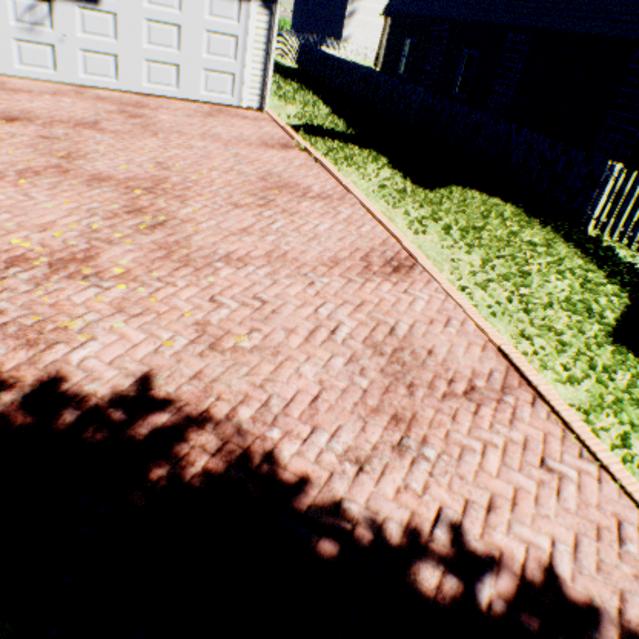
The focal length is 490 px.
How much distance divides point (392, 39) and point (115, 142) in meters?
18.4

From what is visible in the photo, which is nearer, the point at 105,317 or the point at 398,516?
the point at 398,516

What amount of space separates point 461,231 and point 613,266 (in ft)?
8.90

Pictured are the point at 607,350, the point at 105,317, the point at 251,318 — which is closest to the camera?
the point at 105,317

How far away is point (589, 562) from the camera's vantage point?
148 inches

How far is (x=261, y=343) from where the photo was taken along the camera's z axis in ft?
16.4

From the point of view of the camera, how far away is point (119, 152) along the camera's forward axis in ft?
28.5

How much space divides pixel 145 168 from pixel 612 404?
765 cm

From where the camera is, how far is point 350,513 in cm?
370

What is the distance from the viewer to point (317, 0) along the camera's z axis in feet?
173

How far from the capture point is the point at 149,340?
15.5 ft

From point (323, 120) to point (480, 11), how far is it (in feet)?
26.6

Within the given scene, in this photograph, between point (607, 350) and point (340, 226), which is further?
point (340, 226)

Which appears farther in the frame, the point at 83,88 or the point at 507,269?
the point at 83,88

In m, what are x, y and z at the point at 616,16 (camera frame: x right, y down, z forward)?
(7.53, -7.69, 11.80)

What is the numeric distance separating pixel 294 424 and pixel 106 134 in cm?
793

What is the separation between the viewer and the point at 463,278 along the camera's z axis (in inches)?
278

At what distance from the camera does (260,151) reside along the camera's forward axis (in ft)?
34.3

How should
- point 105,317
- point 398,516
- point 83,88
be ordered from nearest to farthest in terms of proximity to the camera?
point 398,516
point 105,317
point 83,88

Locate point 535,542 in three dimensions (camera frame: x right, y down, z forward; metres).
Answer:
(1.64, 1.69, 3.81)

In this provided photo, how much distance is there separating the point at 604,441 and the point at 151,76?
13056 millimetres

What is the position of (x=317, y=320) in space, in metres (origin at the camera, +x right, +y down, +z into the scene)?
(-0.02, -0.01, 5.49)

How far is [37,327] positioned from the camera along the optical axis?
4549mm
